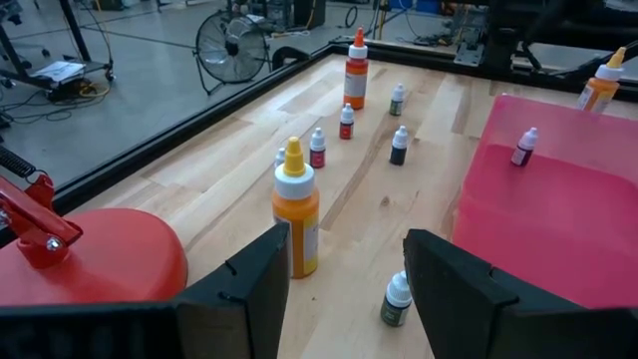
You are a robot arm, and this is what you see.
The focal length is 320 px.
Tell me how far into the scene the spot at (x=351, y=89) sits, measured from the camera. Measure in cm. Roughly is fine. around 51 cm
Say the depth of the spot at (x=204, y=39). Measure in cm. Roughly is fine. around 156 cm
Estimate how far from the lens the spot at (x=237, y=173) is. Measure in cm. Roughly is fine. around 39 cm
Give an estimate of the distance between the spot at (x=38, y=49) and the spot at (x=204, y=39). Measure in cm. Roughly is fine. around 161 cm
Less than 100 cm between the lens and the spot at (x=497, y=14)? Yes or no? yes
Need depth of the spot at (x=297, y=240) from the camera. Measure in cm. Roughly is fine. around 24 cm
